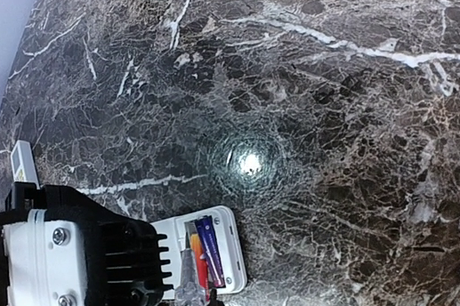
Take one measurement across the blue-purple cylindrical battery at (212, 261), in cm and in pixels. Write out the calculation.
True span ≈ 4.4 cm
Opposite edges: (202, 217), (218, 287)
Span in the image = √((218 − 202)² + (287 − 217)²) = 72 px
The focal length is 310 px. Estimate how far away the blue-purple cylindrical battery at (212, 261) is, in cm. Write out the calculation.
Depth = focal length × true span / span in the image = 310 × 4.4 / 72 = 18.9 cm
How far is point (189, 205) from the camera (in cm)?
21.1
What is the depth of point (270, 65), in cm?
19.0
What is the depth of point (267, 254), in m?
0.171
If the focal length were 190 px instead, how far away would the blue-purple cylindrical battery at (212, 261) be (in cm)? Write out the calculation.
Depth = focal length × true span / span in the image = 190 × 4.4 / 72 = 11.6 cm
